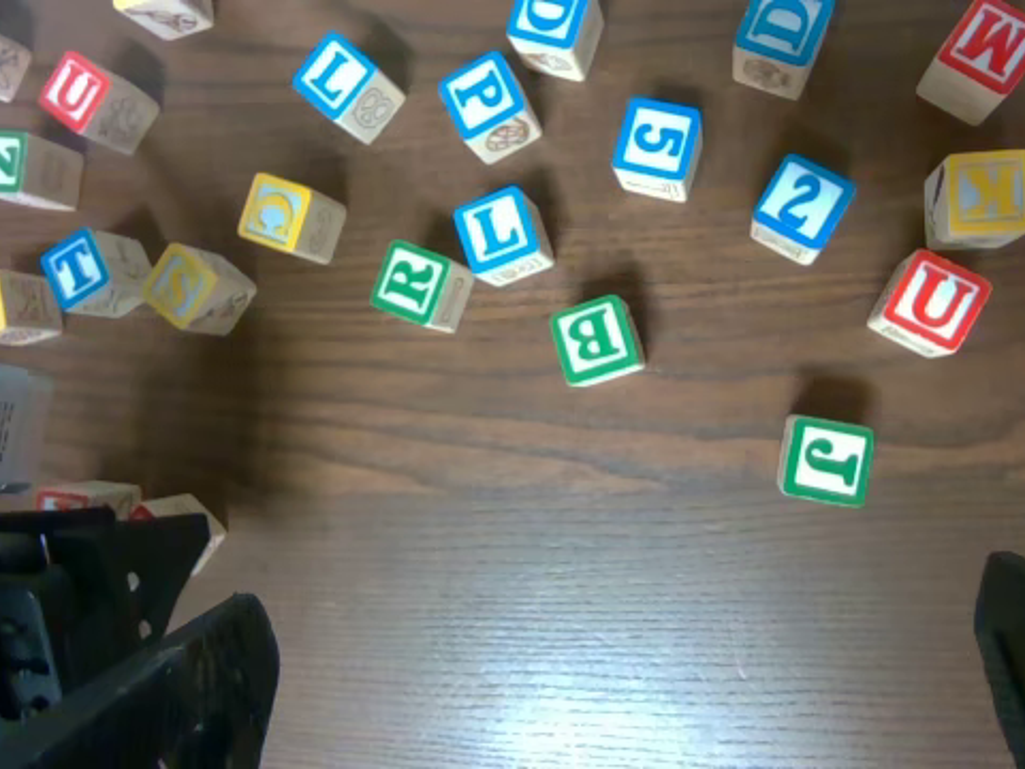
- Quick one: the block at x=934, y=300 wider than 1cm?
- Yep.
- Right or left? Which way must the block at x=934, y=300 be moved for it to appear horizontally centred in the photo?
- Left.
